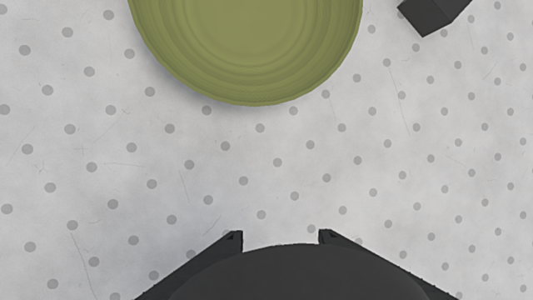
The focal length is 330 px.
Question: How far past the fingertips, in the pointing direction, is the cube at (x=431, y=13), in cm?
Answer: About 18.1 cm.

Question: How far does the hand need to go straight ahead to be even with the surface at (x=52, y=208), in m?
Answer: About 0.103 m along the axis.

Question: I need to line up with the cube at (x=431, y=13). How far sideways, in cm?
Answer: That's 14.2 cm to the right.

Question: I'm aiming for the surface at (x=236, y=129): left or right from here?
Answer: Looks like left.

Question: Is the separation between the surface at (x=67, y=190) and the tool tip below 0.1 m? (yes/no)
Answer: No.

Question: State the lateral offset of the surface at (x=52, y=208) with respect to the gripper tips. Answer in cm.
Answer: Close to 17.1 cm to the left.

